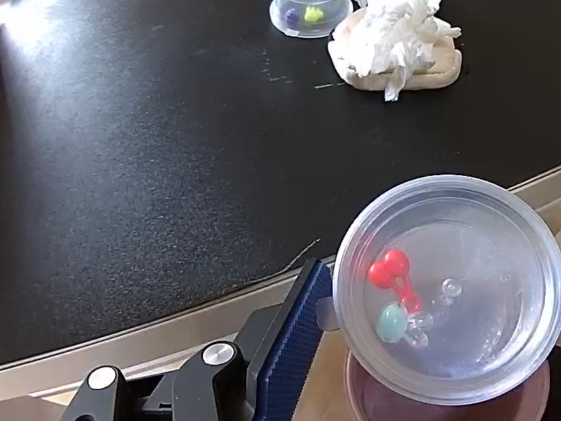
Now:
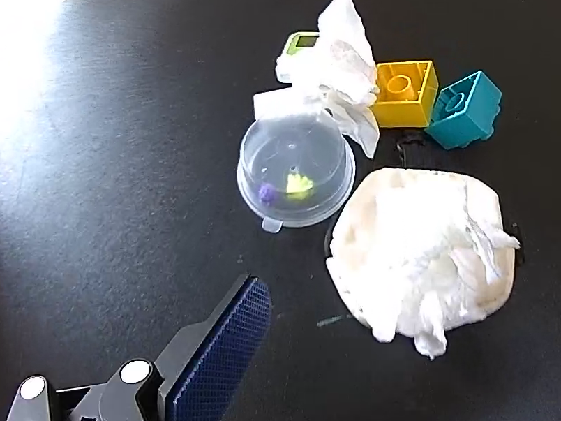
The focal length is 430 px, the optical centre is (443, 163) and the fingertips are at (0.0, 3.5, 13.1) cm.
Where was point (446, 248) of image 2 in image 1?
[409, 13]
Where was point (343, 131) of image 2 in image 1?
out of view
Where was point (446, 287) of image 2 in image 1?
[409, 36]
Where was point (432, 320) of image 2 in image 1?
[398, 56]
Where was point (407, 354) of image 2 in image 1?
[378, 108]
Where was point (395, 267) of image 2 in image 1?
[373, 22]
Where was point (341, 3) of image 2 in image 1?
out of view
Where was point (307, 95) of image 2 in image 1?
out of view
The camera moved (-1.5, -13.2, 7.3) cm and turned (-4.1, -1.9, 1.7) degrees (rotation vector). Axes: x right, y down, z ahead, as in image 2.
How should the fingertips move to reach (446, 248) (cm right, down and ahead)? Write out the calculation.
Same point in image 1: (409, 13)
Lens distortion: small
With the camera's turn undone = (409, 13) rotated by (4.1, 1.9, -1.7) degrees = (418, -21)
Shift in y = -21 - 248 = -269 px
Pixels from centre = -21 - 163 = -184 px
Depth = (focal length * move down - pixels from centre * move ahead) / shift = (430 * (-13.2) - (-184) * 7.3) / (-269) = (-5676 - (-1343.2)) / (-269) = -4332.8 / (-269) = 16.1 cm
Right of the camera = (x - centre x) * depth / focal length = (446 - 443) * 16.1 / 430 = 0.1 cm
Down from the camera = (y - centre y) * depth / focal length = (248 - 163) * 16.1 / 430 = 3.2 cm
From the fingertips = (right, down, depth) - fingertips = (0.1, 3.2, 16.1) - (0.0, 3.5, 13.1) = (0.1, -0.3, 3.0) cm
If I closed now, would that point be between the fingertips? no
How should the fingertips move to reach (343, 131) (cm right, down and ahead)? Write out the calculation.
Same point in image 1: out of view, so can't triangulate
Depth by eye ≈ 22.0 cm
Right of the camera = (x - centre x) * depth / focal length = (343 - 443) * 22.0 / 430 = -5.1 cm
Down from the camera = (y - centre y) * depth / focal length = (131 - 163) * 22.0 / 430 = -1.6 cm
From the fingertips = (right, down, depth) - fingertips = (-5.1, -1.6, 22.0) - (0.0, 3.5, 13.1) = (-5.1, -5.1, 8.9) cm
If I closed now, would that point be between the fingertips? no
